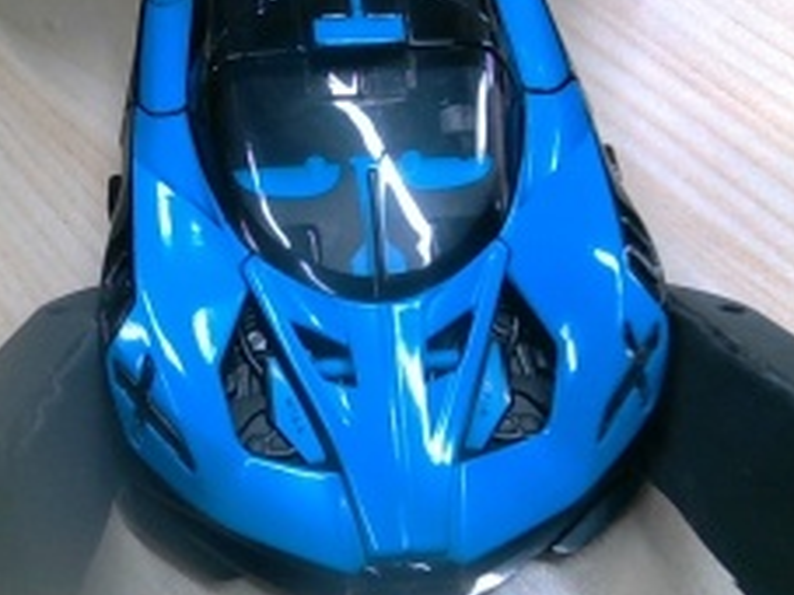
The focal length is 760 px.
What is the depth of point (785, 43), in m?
0.14
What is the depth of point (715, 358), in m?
0.07
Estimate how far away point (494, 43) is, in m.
0.09
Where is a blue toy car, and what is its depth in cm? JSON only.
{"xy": [386, 320], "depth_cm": 8.9}
